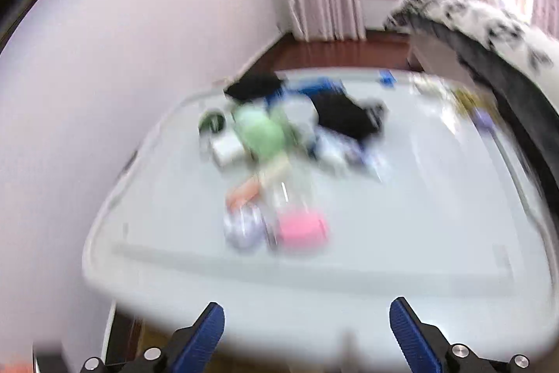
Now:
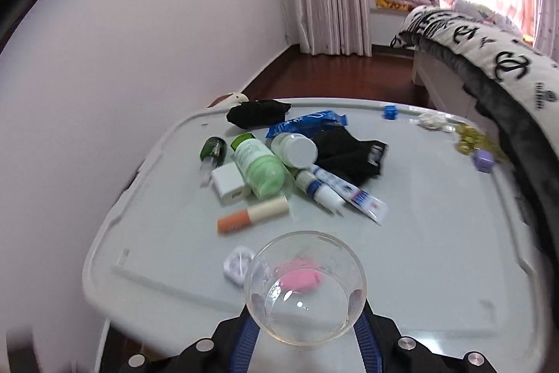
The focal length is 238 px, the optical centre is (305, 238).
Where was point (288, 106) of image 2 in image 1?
[284, 77]
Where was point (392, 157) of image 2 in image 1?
[392, 120]
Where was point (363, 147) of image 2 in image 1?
[363, 110]
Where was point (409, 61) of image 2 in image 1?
[404, 44]
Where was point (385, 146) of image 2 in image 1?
[385, 109]
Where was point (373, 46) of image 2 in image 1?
[367, 30]
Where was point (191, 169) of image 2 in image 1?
[191, 143]
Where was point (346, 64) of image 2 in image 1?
[340, 49]
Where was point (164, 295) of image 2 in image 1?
[165, 264]
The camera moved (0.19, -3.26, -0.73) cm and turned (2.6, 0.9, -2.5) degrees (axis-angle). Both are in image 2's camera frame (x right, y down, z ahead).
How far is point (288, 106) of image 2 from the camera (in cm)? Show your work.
Same point in image 1: (284, 77)
Lens distortion: too large to triangulate
Estimated depth ≈ 34.6 cm
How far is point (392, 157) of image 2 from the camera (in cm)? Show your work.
Same point in image 1: (392, 120)
Lens distortion: too large to triangulate
Estimated depth ≈ 29.6 cm
